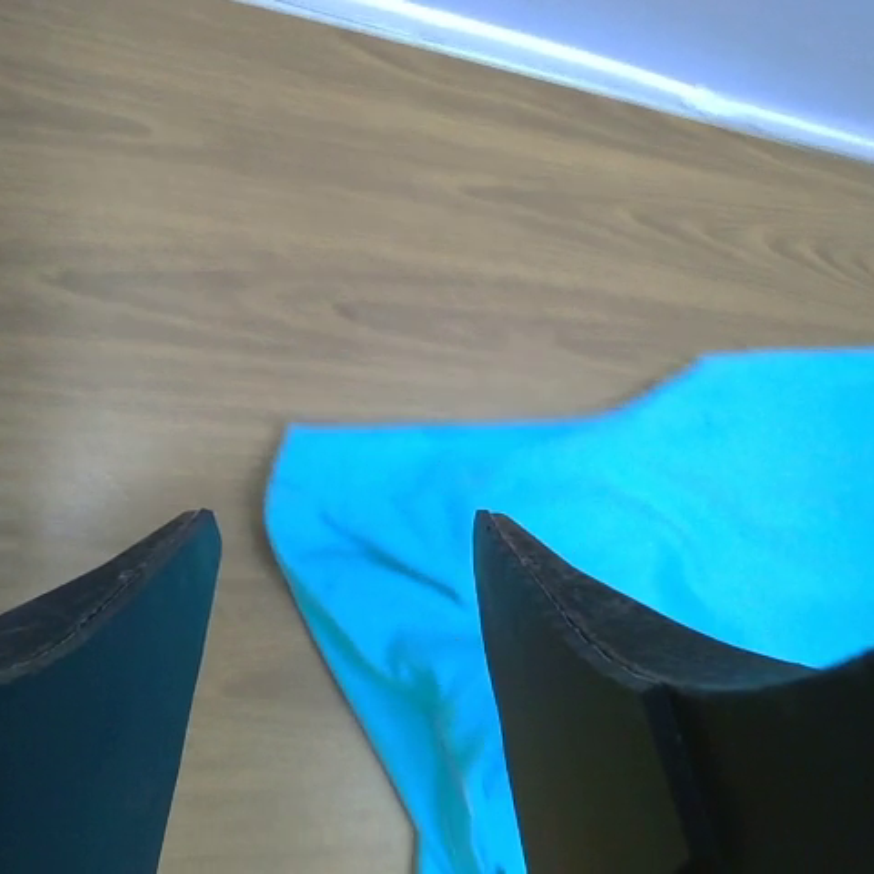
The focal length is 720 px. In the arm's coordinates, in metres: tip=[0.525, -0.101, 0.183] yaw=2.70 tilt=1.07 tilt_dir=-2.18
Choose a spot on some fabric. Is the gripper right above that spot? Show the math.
Fabric: at (765, 499)
Spot straight below the gripper: (249, 543)
Offset right in the image ~ 0.275 m
Offset up in the image ~ 0.024 m
Image right, in the arm's axes = (cos(yaw), sin(yaw)) = (cos(2.70), sin(2.70)) = (-0.904, 0.427)
Image up, in the arm's axes = (-sin(yaw), cos(yaw)) = (-0.427, -0.904)
Move = offset right * image right + offset up * image up = 0.275 * (-0.904, 0.427) + 0.024 * (-0.427, -0.904) = (-0.259, 0.096) m
Goal = tip + move = (0.525, -0.101) + (-0.259, 0.096) = (0.266, -0.005) m
Length of the move = sqrt((-0.259)**2 + 0.096**2) = 0.276 m
Lined up (within 0.02 m)? 0.276 >= 0.02, so no
